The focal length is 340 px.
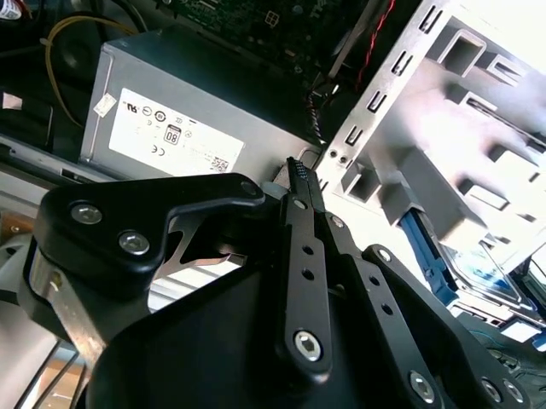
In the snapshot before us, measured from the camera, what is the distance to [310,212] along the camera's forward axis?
0.119 meters

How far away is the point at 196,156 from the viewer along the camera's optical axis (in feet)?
0.710

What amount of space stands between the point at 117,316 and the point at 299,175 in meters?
0.097

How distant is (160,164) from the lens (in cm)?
22.0

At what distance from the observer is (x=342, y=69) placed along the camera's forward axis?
0.608 feet

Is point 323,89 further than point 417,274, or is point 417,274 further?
point 417,274

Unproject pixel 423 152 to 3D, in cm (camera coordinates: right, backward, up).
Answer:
(16.2, -36.0, 5.4)

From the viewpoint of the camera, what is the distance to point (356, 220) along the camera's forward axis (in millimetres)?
428

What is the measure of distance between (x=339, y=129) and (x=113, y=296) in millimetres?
152

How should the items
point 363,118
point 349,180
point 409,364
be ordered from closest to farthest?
point 409,364
point 363,118
point 349,180

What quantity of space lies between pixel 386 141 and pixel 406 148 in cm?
2.4

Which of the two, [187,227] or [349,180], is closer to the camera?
[187,227]

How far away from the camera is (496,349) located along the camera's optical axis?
1852 mm

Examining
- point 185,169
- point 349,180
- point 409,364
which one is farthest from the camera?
point 349,180

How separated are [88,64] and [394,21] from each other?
0.973ft

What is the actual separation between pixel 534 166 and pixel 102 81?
418 millimetres

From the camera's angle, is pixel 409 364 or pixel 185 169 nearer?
pixel 409 364

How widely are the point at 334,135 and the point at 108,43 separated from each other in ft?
0.448

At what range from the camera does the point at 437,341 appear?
88 millimetres

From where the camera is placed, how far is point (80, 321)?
6.8cm

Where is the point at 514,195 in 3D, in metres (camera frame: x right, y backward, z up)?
(0.284, -0.390, 0.008)

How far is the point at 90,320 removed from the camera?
6.6 cm

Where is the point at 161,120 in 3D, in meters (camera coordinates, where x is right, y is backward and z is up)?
(-0.067, -0.205, 0.050)
